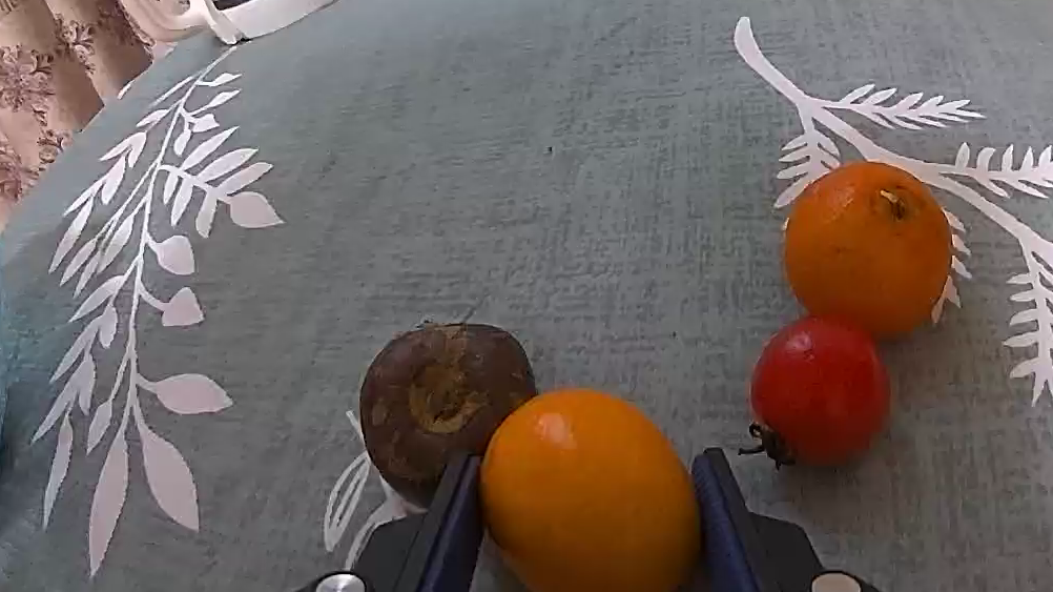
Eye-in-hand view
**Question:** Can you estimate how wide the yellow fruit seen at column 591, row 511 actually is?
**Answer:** approximately 4.2cm

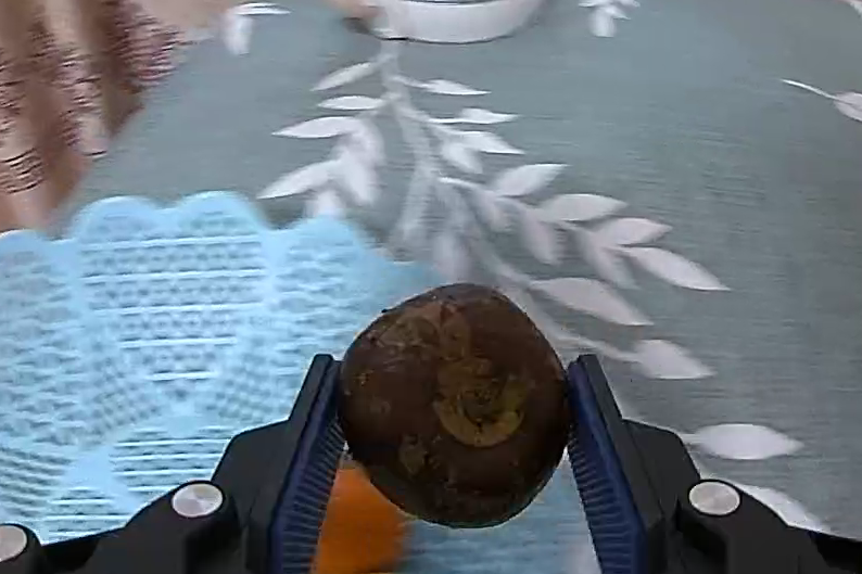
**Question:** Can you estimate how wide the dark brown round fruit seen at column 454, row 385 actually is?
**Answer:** approximately 3.8cm

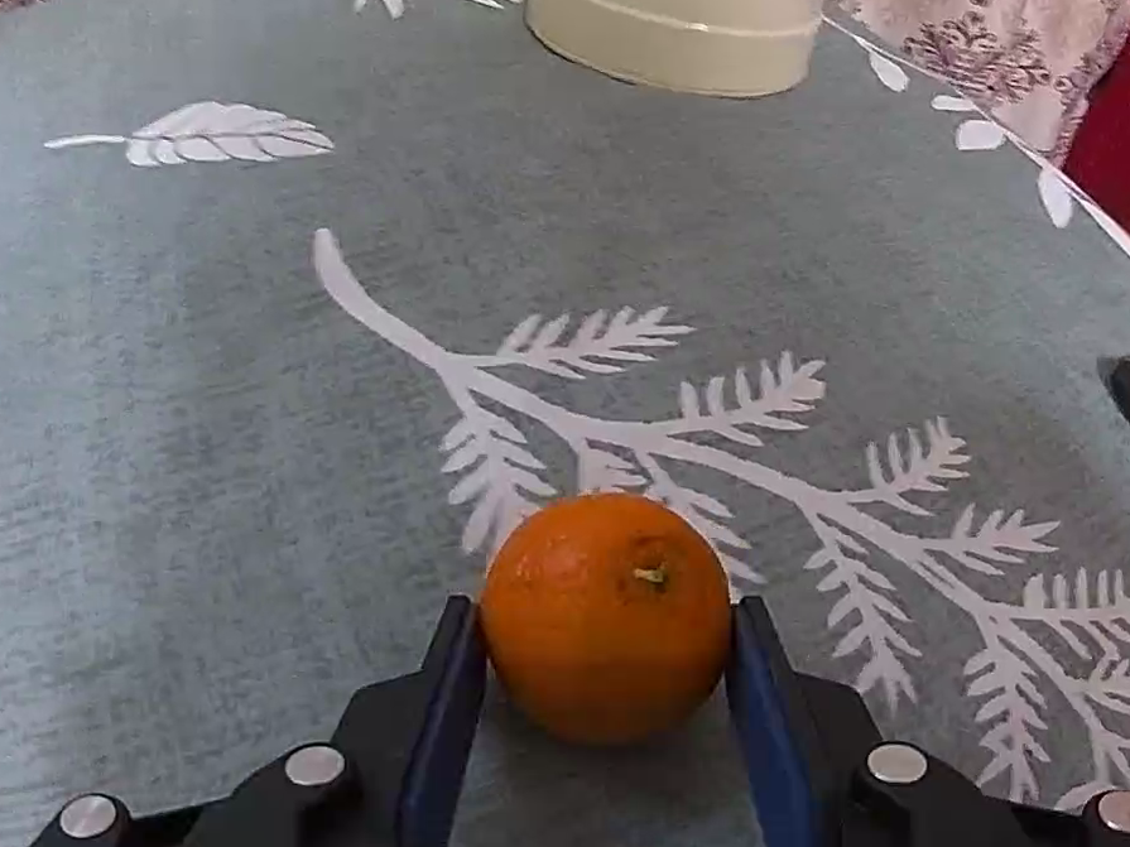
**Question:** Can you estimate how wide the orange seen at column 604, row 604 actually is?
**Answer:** approximately 3.6cm

